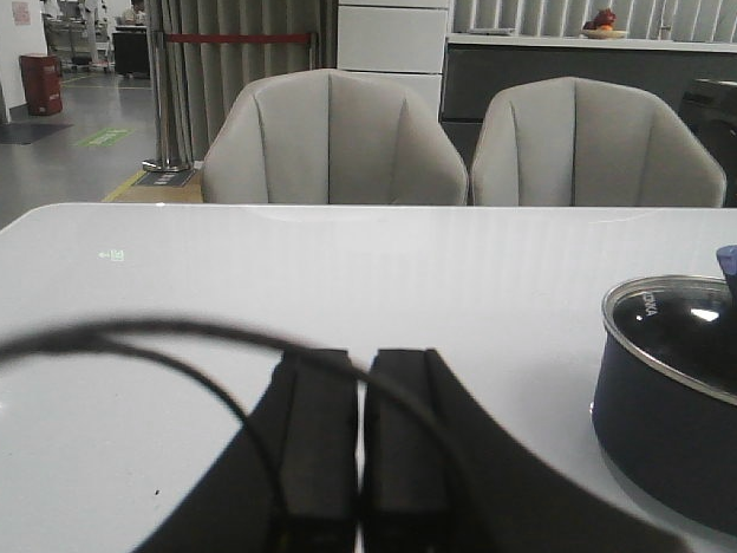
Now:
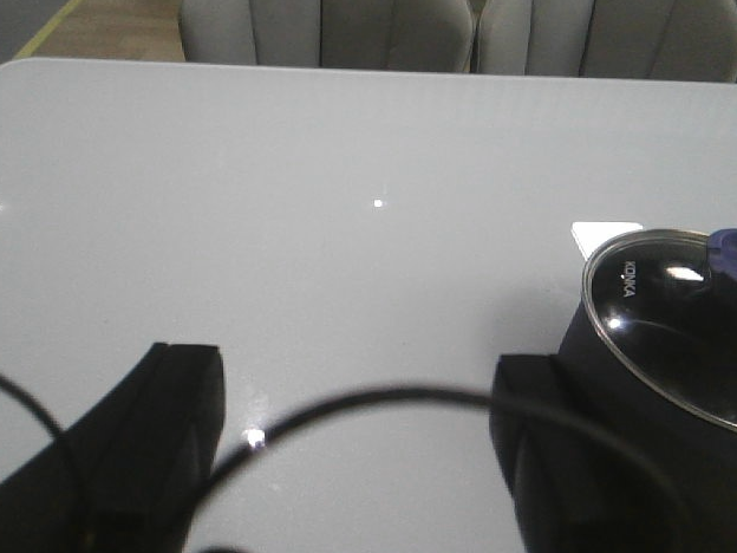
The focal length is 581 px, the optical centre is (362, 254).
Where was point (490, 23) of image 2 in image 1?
[481, 173]
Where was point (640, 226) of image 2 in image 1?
hidden
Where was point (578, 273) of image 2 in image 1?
[600, 348]
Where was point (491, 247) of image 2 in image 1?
[507, 329]
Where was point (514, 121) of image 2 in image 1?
[515, 236]
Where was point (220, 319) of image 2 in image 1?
[229, 392]
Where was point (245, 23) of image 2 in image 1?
[260, 181]
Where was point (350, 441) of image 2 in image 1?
hidden
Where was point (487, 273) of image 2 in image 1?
[506, 349]
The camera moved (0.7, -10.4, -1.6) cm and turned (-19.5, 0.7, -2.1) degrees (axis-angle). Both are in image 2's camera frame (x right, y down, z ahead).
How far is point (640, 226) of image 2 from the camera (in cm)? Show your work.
Same point in image 1: hidden, so can't triangulate
Depth ~ 59.1 cm
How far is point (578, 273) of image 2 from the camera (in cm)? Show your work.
Same point in image 1: (600, 348)
Lens distortion: small
Without the rotation = (600, 348) rotated by (19.5, -0.7, 2.1) degrees = (592, 157)
Parallax in y = 157 - 273 = -116 px
Pixels from centre = 157 - 254 = -97 px
Depth = (focal length * move down - pixels from centre * move ahead) / parallax = (581 * (-10.4) - (-97) * (-1.6)) / (-116) = (-6042.4 - 155.2) / (-116) = -6197.6 / (-116) = 53.4 cm
